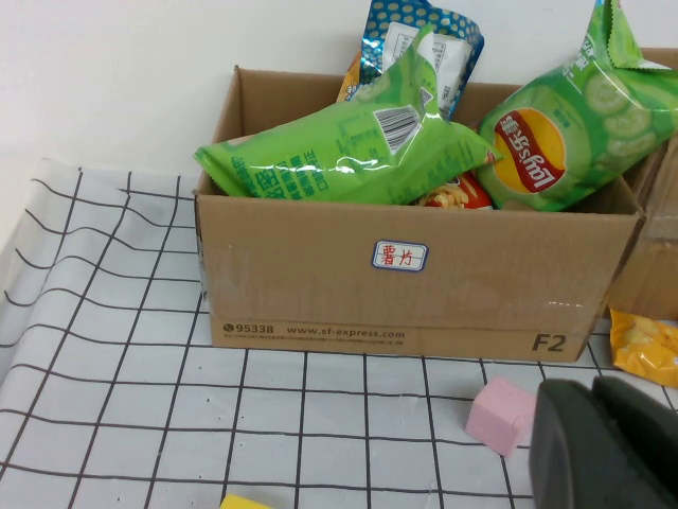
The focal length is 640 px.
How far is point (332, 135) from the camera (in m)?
0.448
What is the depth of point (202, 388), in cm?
49.8
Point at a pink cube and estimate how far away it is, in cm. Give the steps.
Pixel: (500, 416)
Opposite edges: (488, 446), (519, 387)
Size in the image = √((519 − 488)² + (446 − 387)²) = 67 px
Physical size ≈ 4.8 cm
Depth = focal length × physical size / size in the image = 640 × 4.8 / 67 = 45.9 cm
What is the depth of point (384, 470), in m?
0.448
